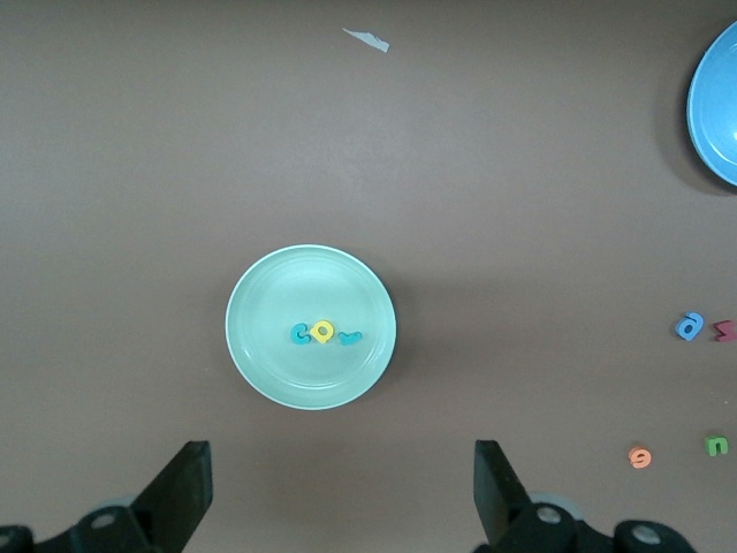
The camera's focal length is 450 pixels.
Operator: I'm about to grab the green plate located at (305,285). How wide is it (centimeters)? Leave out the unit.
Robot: 19.7
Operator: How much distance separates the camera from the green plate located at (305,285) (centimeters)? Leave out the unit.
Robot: 53.0
